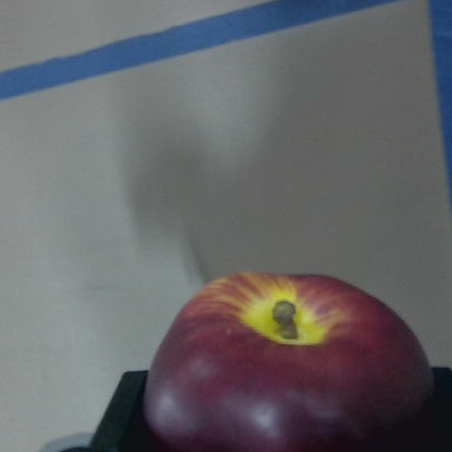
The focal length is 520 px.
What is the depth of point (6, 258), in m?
0.210
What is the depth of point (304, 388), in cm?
11.0
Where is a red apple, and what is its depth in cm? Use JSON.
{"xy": [284, 371], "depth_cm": 11.2}
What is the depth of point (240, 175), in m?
0.194
